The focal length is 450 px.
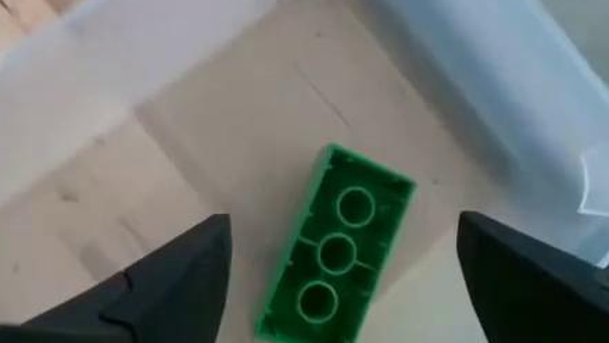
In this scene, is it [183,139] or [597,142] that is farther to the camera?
[183,139]

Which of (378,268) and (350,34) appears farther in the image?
(350,34)

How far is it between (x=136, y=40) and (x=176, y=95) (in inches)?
0.96

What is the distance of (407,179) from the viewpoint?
0.489ft

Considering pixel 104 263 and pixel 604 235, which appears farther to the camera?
pixel 104 263

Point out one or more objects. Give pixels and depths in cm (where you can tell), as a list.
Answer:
- clear bin [479,85]
- green block [336,256]: 14.8 cm

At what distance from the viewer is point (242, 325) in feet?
0.53

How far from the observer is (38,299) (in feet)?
0.49

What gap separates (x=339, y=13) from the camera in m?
0.17

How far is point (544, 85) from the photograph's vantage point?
132 millimetres

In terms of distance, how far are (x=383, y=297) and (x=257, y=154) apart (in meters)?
0.07

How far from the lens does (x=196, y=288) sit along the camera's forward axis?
0.08 m

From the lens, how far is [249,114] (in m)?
0.17

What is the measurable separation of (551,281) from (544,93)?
8.2 centimetres

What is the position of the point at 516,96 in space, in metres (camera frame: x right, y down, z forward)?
(0.069, -0.025, 0.145)

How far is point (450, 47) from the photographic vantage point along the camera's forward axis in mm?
156

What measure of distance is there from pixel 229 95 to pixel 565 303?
12.7cm

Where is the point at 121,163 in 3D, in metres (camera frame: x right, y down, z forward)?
(-0.064, -0.003, 0.156)
